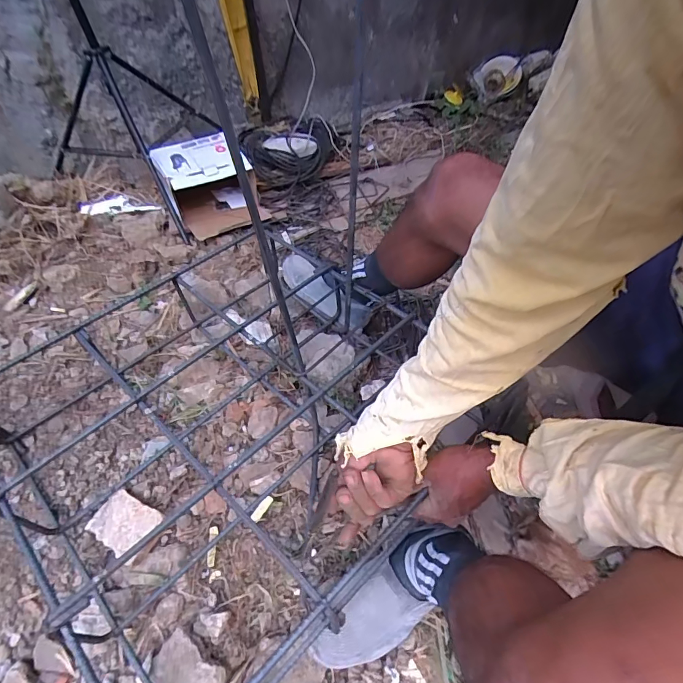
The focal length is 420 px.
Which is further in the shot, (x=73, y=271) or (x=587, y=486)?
(x=73, y=271)

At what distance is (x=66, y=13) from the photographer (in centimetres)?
103.1

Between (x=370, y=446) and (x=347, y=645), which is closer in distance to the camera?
(x=370, y=446)

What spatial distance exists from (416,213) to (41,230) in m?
1.007

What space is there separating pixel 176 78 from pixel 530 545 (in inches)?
56.50

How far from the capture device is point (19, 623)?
1.802ft

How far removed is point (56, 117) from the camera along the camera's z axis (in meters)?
1.180

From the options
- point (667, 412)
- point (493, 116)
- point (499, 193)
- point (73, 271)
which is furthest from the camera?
point (493, 116)

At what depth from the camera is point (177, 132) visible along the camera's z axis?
1.315 m

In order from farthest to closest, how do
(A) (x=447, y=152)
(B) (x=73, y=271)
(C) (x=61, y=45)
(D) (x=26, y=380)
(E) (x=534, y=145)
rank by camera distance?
(A) (x=447, y=152), (C) (x=61, y=45), (B) (x=73, y=271), (D) (x=26, y=380), (E) (x=534, y=145)

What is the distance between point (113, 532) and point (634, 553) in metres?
0.631

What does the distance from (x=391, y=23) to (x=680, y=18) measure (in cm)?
170.8

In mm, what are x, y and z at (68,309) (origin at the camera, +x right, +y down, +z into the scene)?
(-602, -71, 917)

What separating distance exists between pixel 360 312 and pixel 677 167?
647mm

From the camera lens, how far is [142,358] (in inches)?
31.81

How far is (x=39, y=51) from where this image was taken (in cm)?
106.4

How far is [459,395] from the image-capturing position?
381 millimetres

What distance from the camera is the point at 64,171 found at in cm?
123.0

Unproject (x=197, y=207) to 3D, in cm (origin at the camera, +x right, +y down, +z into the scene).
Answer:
(-39.4, -36.8, 113.9)

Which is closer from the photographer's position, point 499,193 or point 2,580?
point 499,193

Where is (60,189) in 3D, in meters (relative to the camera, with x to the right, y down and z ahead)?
(-0.786, -0.425, 1.163)

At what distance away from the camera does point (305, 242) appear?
3.751 feet

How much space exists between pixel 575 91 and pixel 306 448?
25.24 inches
